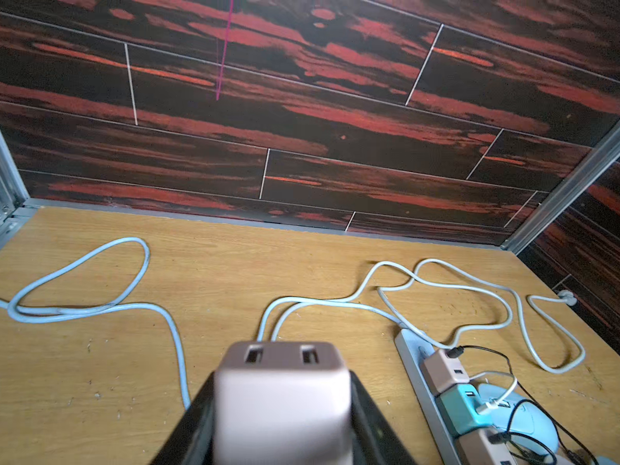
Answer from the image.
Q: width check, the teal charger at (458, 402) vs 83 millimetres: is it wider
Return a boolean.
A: False
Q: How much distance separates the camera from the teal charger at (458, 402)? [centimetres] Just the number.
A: 30
